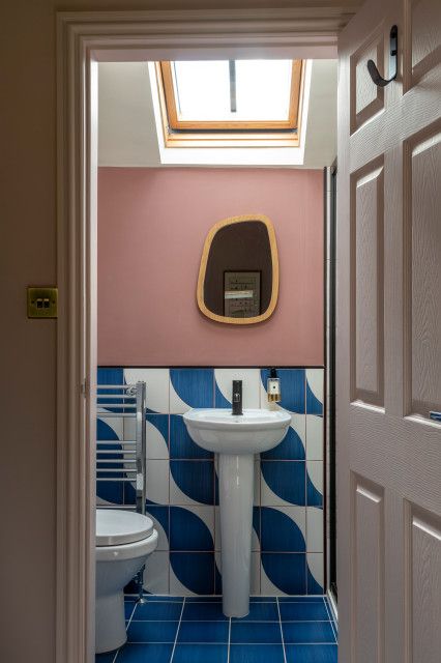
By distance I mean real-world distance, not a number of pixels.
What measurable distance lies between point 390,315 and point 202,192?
1.88 metres

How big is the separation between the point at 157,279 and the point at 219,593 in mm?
1572

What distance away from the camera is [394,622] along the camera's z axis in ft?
4.69

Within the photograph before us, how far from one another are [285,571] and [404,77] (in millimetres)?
2436

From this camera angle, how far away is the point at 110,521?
8.63 ft

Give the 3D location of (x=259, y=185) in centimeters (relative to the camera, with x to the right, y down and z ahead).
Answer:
(19, -72, 315)

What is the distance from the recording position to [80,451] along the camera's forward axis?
71.6 inches

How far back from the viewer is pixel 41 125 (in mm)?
1836

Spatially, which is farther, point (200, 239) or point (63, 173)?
point (200, 239)

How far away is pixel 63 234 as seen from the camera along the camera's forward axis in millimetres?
1821

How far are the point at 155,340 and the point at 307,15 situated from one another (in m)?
1.75

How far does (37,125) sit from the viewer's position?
1835 mm

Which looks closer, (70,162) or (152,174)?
(70,162)

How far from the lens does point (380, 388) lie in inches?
59.7

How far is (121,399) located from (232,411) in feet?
1.87

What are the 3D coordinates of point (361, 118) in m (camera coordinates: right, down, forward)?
(0.36, -0.55, 1.64)

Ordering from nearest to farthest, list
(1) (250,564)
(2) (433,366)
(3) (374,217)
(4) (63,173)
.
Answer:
(2) (433,366)
(3) (374,217)
(4) (63,173)
(1) (250,564)

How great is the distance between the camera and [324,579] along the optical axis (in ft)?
10.2

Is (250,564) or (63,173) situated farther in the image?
(250,564)

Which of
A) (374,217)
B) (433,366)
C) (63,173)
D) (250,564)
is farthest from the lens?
(250,564)

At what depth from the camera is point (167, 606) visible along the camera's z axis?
2998 millimetres

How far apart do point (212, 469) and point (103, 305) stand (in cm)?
98

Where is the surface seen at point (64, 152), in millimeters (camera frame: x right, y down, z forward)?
(-448, -514, 1825)
